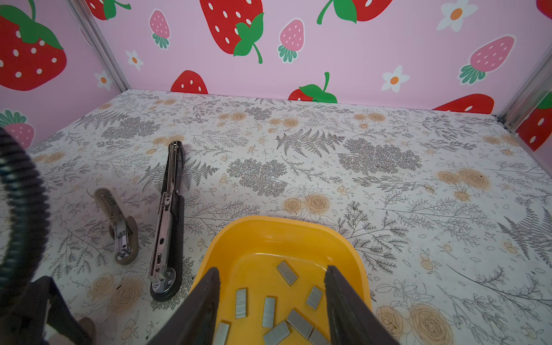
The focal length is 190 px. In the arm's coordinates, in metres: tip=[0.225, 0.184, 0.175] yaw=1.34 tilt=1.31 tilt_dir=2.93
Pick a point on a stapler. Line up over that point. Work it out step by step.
Stapler: pixel (165, 264)
Spot straight below the gripper: (283, 340)
Error right in the image ≈ -0.145 m
Error up in the image ≈ 0.072 m
Image right, in the arm's axes = (cos(yaw), sin(yaw)) = (cos(1.34), sin(1.34)) = (0.229, 0.973)
Image up, in the arm's axes = (-sin(yaw), cos(yaw)) = (-0.973, 0.229)
Move = error right * image right + error up * image up = -0.145 * (0.229, 0.973) + 0.072 * (-0.973, 0.229) = (-0.103, -0.125) m
Target = tip + move = (0.225, 0.184) + (-0.103, -0.125) = (0.122, 0.059) m
Distance to move = sqrt((-0.103)^2 + (-0.125)^2) = 0.162 m
Lined up already (within 0.02 m)? 0.162 >= 0.02, so no
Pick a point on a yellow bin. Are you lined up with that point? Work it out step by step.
Yellow bin: pixel (257, 241)
Spot straight below the gripper: (283, 340)
Error right in the image ≈ -0.029 m
Error up in the image ≈ 0.093 m
Image right, in the arm's axes = (cos(yaw), sin(yaw)) = (cos(1.34), sin(1.34)) = (0.229, 0.973)
Image up, in the arm's axes = (-sin(yaw), cos(yaw)) = (-0.973, 0.229)
Move = error right * image right + error up * image up = -0.029 * (0.229, 0.973) + 0.093 * (-0.973, 0.229) = (-0.097, -0.007) m
Target = tip + move = (0.225, 0.184) + (-0.097, -0.007) = (0.128, 0.177) m
Distance to move = sqrt((-0.097)^2 + (-0.007)^2) = 0.097 m
Lined up (within 0.02 m)? 0.097 >= 0.02, so no
